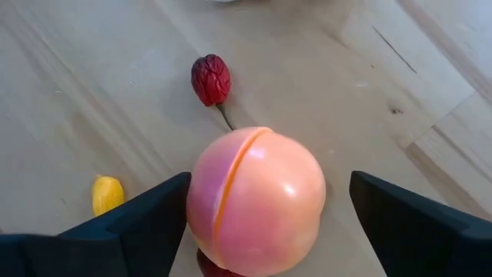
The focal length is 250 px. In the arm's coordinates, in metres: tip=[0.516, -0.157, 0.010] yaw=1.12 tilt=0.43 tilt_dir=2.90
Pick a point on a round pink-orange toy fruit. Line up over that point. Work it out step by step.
Round pink-orange toy fruit: pixel (257, 195)
Spot straight below the gripper: (275, 182)
Offset right in the picture ≈ -0.005 m
Offset up in the picture ≈ 0.000 m
Picture right, in the arm's axes = (cos(yaw), sin(yaw)) = (cos(1.12), sin(1.12)) = (0.436, 0.900)
Picture up, in the arm's axes = (-sin(yaw), cos(yaw)) = (-0.900, 0.436)
Move = offset right × picture right + offset up × picture up = -0.005 × (0.436, 0.900) + 0.000 × (-0.900, 0.436) = (-0.002, -0.005) m
Goal = tip + move = (0.516, -0.157) + (-0.002, -0.005) = (0.514, -0.162) m
Length of the move = √((-0.002)² + (-0.005)²) = 0.005 m
Lined up before moving (within 0.02 m)? 0.005 < 0.02, so yes
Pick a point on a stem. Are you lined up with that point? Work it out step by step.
Stem: pixel (219, 106)
Spot straight below the gripper: (275, 182)
Offset right in the picture ≈ -0.026 m
Offset up in the picture ≈ 0.035 m
Picture right, in the arm's axes = (cos(yaw), sin(yaw)) = (cos(1.12), sin(1.12)) = (0.436, 0.900)
Picture up, in the arm's axes = (-sin(yaw), cos(yaw)) = (-0.900, 0.436)
Move = offset right × picture right + offset up × picture up = -0.026 × (0.436, 0.900) + 0.035 × (-0.900, 0.436) = (-0.043, -0.008) m
Goal = tip + move = (0.516, -0.157) + (-0.043, -0.008) = (0.473, -0.165) m
Length of the move = √((-0.043)² + (-0.008)²) = 0.044 m
Lined up (within 0.02 m)? 0.044 ≥ 0.02, so no
